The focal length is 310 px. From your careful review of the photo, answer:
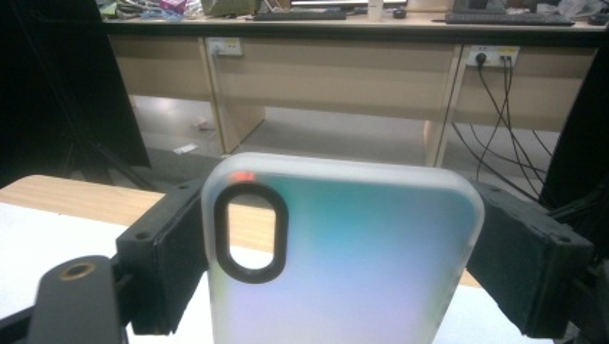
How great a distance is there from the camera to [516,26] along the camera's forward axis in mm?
1040

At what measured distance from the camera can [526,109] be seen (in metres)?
1.32

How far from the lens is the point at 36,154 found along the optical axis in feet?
4.18

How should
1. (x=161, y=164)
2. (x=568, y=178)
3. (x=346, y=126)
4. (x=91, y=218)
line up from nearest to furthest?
1. (x=91, y=218)
2. (x=568, y=178)
3. (x=161, y=164)
4. (x=346, y=126)

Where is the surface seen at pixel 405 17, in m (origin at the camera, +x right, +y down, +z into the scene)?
(0.454, -0.696, 1.393)

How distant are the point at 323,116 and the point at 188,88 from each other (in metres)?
1.01

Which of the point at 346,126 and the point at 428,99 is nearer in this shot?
the point at 428,99

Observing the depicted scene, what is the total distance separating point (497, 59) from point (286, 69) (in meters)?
0.91

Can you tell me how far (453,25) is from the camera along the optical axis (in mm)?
1086

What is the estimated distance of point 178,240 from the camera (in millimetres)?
75

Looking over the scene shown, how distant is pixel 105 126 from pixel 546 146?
7.360ft

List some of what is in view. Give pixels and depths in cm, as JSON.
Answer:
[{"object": "pale iridescent phone case", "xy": [338, 251], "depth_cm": 8.0}]

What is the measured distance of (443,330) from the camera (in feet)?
0.96

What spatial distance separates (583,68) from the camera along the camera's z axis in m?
1.19

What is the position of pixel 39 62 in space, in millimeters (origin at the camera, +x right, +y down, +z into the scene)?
(-1016, -424, 1188)

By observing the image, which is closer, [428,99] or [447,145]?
[428,99]

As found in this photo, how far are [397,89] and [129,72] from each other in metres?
1.46

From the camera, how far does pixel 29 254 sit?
384mm
